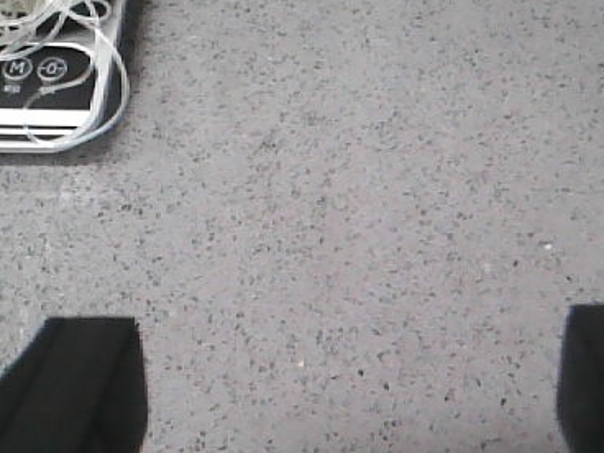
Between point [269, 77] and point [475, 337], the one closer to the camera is point [475, 337].
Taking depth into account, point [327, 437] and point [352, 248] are 7.3 cm apart.
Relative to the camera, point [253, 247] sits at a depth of 32.7 cm.
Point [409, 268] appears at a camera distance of 32.0 cm.
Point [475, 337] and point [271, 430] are 8.2 cm apart.
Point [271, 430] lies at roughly 29.6 cm from the camera.
